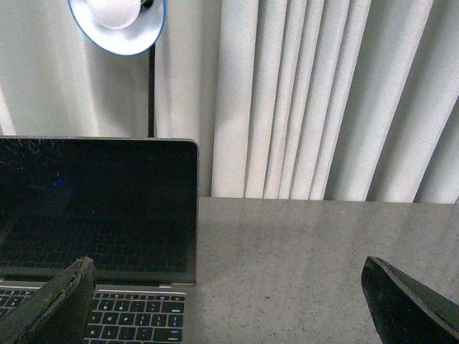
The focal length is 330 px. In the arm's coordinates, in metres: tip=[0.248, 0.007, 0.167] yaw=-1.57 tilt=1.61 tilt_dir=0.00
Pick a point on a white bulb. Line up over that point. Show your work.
White bulb: pixel (118, 16)
Going straight down, the gripper lands: below the picture
Gap right in the picture ≈ -0.093 m
Gap up in the picture ≈ 0.335 m
Picture right, in the arm's axes = (cos(yaw), sin(yaw)) = (cos(-1.57), sin(-1.57)) = (0.001, -1.000)
Picture up, in the arm's axes = (-sin(yaw), cos(yaw)) = (1.000, 0.001)
Move = gap right × picture right + gap up × picture up = -0.093 × (0.001, -1.000) + 0.335 × (1.000, 0.001) = (0.335, 0.093) m
Goal = tip + move = (0.248, 0.007) + (0.335, 0.093) = (0.583, 0.100) m
Distance to move = √(0.335² + 0.093²) = 0.348 m
Lined up before moving (within 0.02 m)? 0.348 ≥ 0.02, so no
